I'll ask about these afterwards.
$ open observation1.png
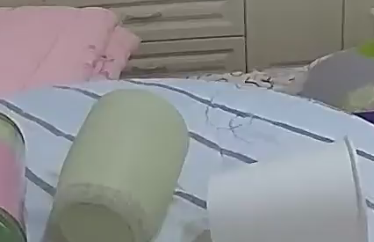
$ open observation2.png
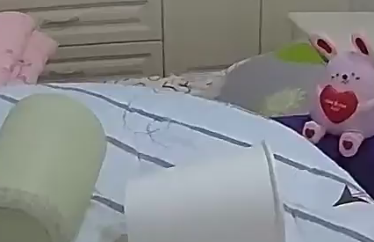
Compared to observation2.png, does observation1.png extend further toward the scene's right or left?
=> left
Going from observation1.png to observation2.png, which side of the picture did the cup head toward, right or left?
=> left
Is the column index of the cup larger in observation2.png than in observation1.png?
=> no
